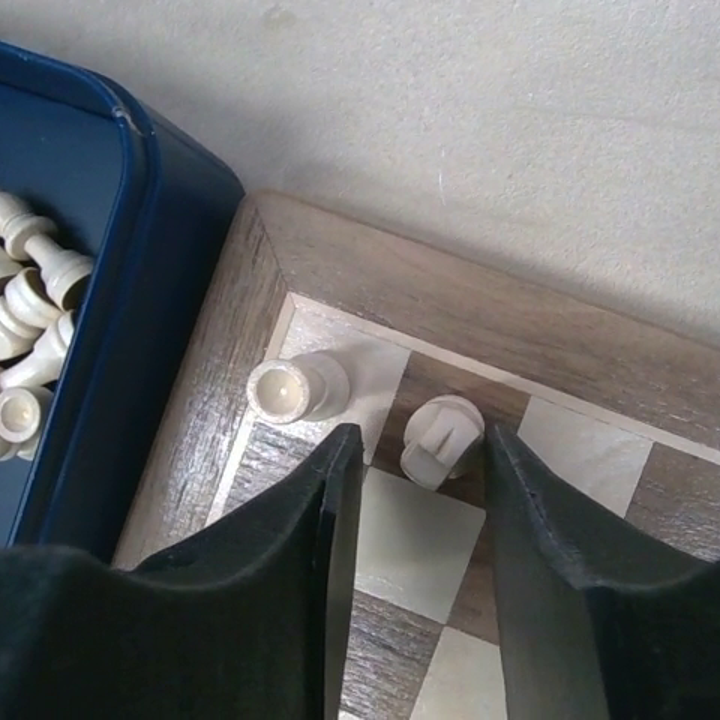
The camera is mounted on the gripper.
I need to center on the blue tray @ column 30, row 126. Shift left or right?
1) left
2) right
1
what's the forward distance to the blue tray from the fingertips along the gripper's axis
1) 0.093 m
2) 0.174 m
1
